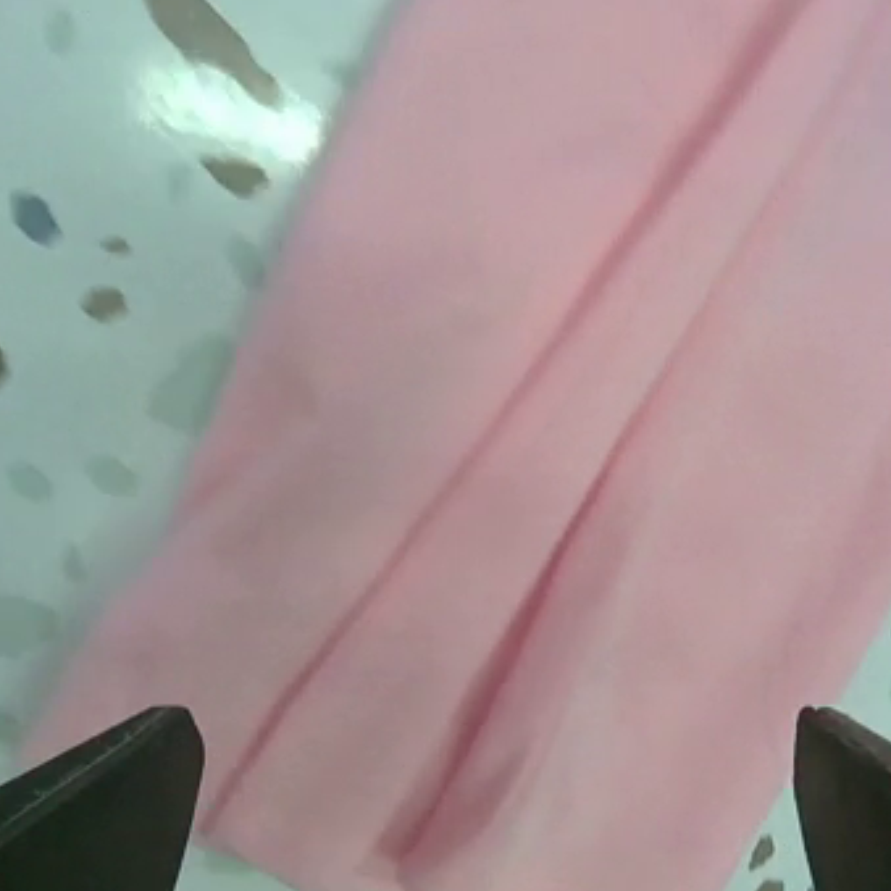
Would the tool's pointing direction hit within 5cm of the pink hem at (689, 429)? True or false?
false
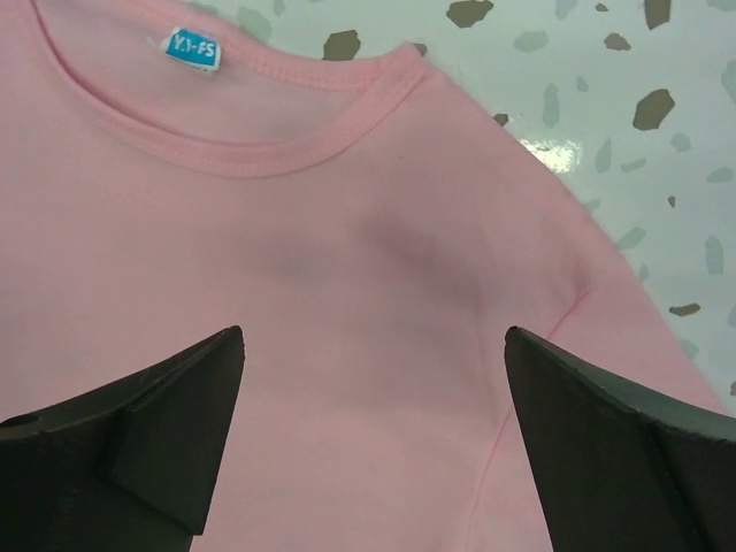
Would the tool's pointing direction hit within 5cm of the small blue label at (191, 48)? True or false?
false
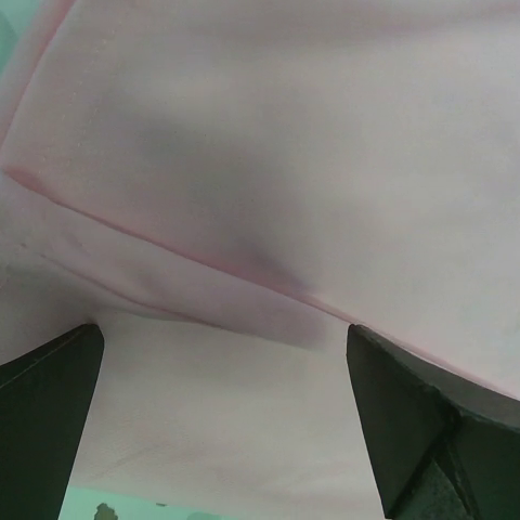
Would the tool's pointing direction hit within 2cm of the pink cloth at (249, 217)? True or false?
false
